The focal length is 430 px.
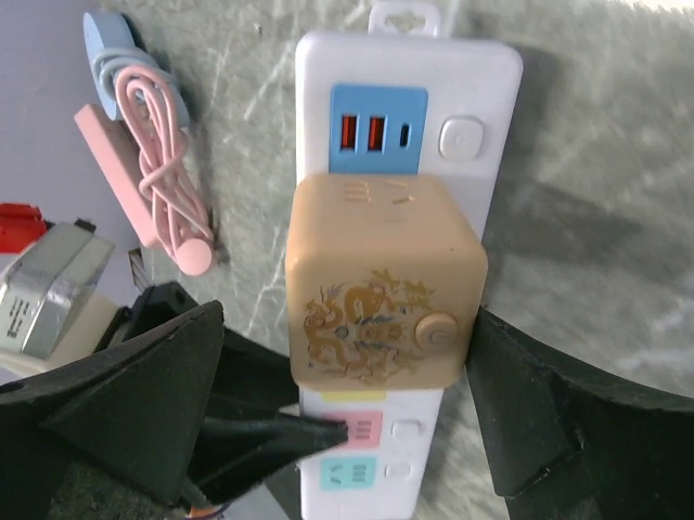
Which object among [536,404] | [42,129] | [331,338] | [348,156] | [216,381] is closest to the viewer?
[536,404]

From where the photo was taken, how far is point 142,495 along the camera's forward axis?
0.311 ft

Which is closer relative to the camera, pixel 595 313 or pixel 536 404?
pixel 536 404

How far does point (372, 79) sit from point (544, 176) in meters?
0.08

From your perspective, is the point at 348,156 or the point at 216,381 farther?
the point at 216,381

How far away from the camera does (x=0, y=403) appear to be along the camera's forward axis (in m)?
0.06

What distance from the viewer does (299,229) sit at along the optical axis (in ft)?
0.43

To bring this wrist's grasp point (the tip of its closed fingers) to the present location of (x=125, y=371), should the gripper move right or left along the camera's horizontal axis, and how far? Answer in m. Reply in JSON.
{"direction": "left", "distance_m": 0.043}

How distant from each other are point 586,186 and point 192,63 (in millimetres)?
322

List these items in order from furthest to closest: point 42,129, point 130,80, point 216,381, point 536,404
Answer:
point 42,129 > point 130,80 > point 216,381 > point 536,404

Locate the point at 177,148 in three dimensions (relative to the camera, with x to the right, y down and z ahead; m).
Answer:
(-0.152, -0.093, 0.362)

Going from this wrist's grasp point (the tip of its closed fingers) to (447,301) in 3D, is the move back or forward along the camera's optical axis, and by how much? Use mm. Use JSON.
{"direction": "back", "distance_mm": 21}

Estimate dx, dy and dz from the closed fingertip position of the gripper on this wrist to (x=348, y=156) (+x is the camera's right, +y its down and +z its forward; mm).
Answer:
(3, -56, 8)

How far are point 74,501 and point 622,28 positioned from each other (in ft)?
0.62

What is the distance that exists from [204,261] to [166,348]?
1.074ft

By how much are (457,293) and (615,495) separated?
0.229 ft

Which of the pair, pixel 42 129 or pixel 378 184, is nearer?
pixel 378 184

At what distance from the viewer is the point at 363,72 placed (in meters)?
0.14

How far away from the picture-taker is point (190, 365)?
0.394 ft

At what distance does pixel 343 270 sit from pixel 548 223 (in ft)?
0.33

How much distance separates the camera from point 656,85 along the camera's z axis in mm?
133

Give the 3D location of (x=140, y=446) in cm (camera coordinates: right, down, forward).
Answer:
(-4.8, 4.2, 9.4)

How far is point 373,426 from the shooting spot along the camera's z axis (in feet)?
0.77

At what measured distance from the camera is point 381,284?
0.12m

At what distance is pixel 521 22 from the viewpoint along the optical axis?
6.14 inches

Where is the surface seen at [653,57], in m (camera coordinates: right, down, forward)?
(0.093, -0.063, 0.132)

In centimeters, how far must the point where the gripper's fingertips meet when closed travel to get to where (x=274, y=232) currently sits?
20.3
